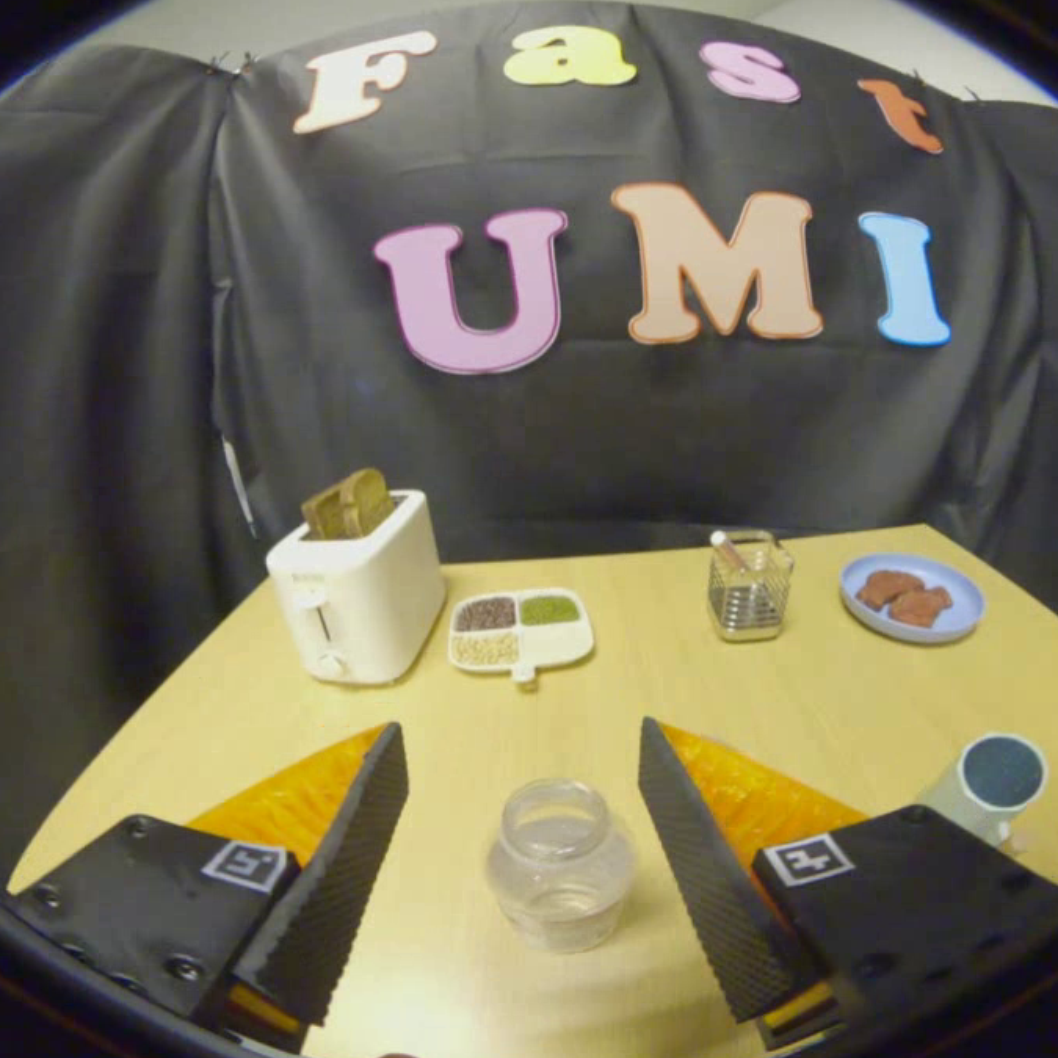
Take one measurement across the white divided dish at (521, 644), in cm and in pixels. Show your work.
True size: about 15.1 cm
Edge pixels: (449, 641), (591, 631)
Size in the image = sqrt((591 - 449)^2 + (641 - 631)^2) = 142 px
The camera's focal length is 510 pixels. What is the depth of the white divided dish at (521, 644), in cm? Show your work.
Distance = focal length * true size / size in the image = 510 * 15.1 / 142 = 54.2 cm
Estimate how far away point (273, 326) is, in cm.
68.7
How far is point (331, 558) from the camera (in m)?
0.419
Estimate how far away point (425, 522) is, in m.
0.557
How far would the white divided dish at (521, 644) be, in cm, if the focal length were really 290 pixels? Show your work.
Distance = focal length * true size / size in the image = 290 * 15.1 / 142 = 30.8 cm
